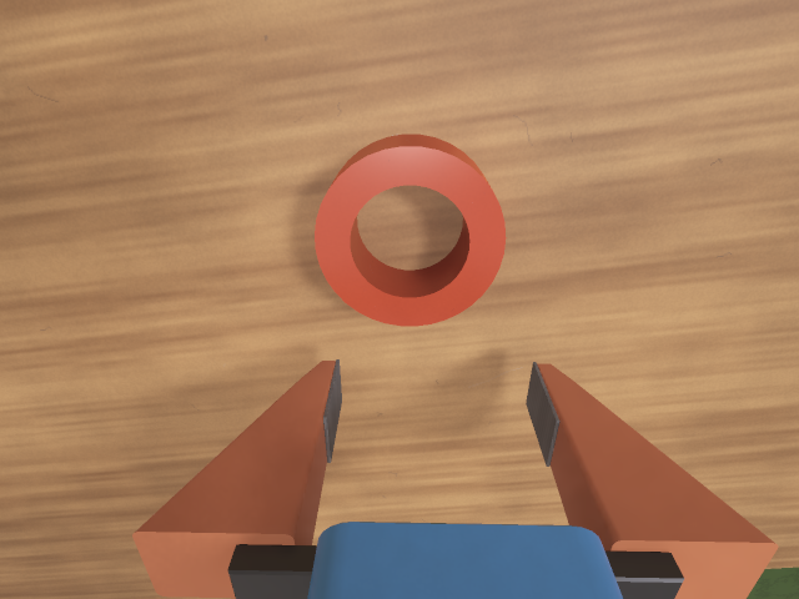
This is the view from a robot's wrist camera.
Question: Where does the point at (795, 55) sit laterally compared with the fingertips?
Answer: Right: 8.9 centimetres.

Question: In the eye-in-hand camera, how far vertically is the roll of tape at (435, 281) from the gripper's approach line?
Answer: Up: 3.4 centimetres.

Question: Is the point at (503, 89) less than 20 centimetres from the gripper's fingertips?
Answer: Yes.

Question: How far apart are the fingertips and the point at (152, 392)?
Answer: 10.7 centimetres.

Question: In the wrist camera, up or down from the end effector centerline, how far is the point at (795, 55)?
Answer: Up: 9.2 centimetres.

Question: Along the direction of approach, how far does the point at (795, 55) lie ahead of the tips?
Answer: 1.7 centimetres.

